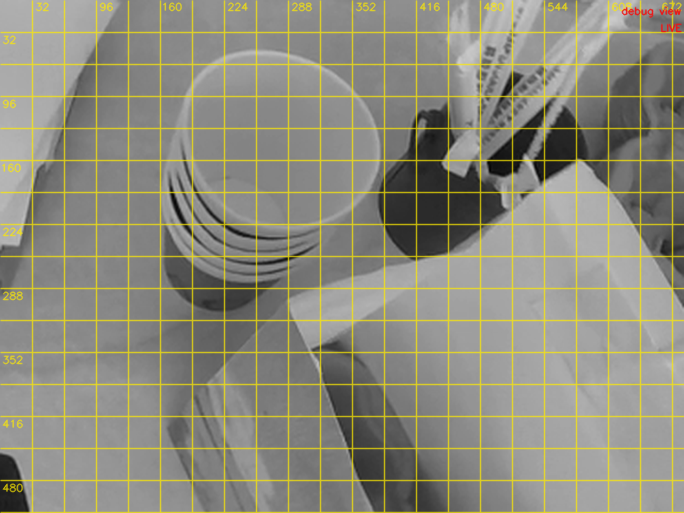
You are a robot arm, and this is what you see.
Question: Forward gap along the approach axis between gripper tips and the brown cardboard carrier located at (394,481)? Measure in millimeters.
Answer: The brown cardboard carrier located at (394,481): 220 mm.

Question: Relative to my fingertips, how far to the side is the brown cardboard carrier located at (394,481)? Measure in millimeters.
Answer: That's 21 mm to the right.

